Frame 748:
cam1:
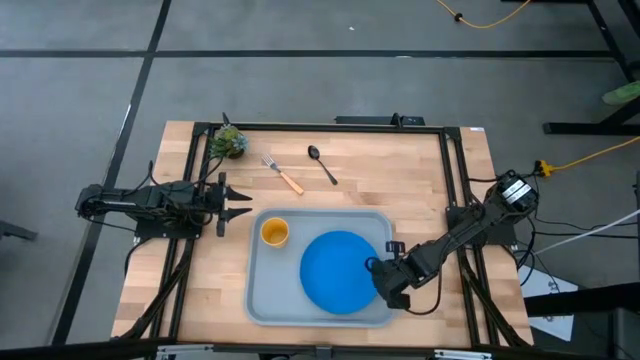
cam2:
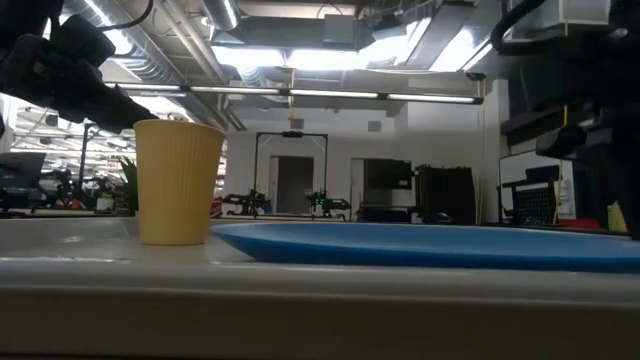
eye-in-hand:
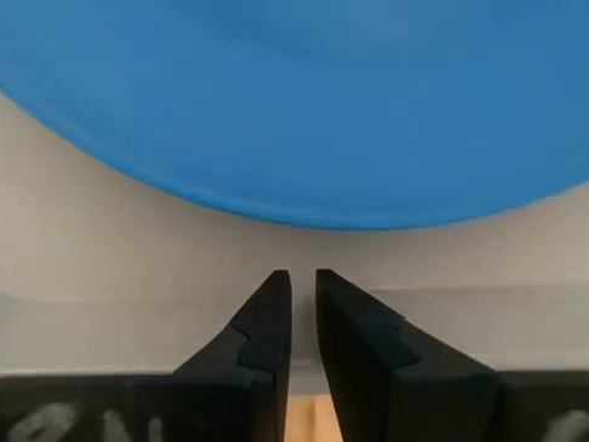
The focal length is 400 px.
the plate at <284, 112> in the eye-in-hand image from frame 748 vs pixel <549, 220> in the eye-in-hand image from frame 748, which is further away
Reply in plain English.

Farther: pixel <549, 220> in the eye-in-hand image from frame 748

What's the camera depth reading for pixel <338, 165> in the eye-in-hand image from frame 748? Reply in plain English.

Roughly 107mm.

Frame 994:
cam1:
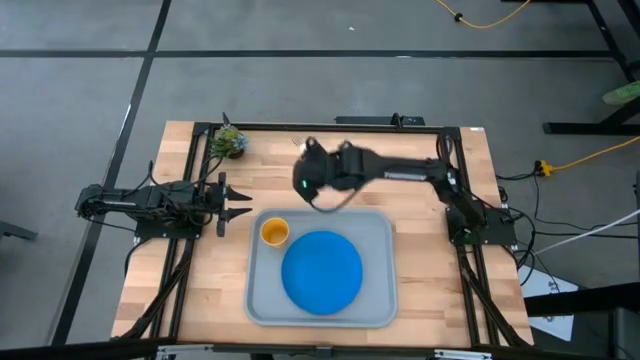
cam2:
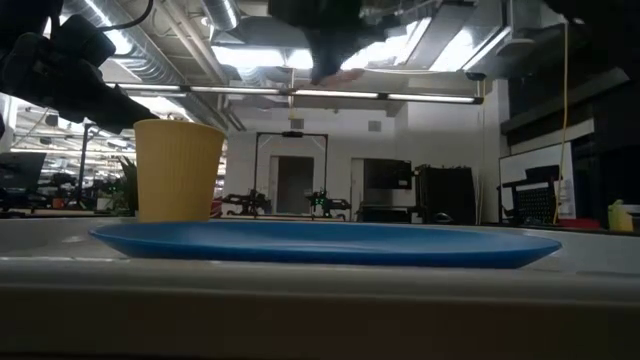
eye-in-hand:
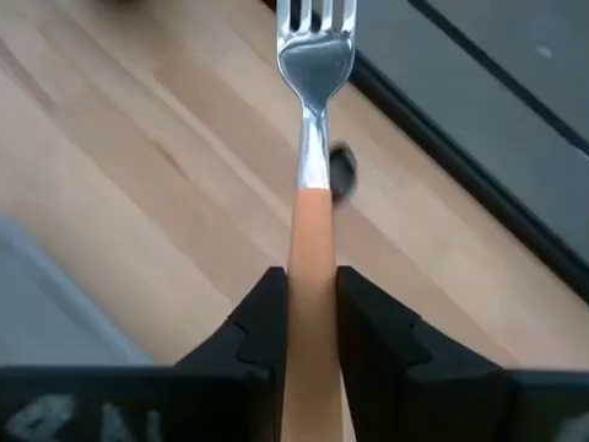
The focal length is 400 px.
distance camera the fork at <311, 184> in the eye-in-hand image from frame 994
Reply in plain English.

118mm.

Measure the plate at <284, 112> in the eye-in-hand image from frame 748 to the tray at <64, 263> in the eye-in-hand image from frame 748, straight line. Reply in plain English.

I get 87mm.

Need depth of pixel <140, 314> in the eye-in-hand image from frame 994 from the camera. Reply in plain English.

I'd say 310mm.

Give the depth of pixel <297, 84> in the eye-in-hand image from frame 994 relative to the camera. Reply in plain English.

Roughly 123mm from the viewpoint.

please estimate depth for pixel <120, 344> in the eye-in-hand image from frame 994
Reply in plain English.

302mm, roughly.

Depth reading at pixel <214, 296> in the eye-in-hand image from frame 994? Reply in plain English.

Estimated at 331mm.

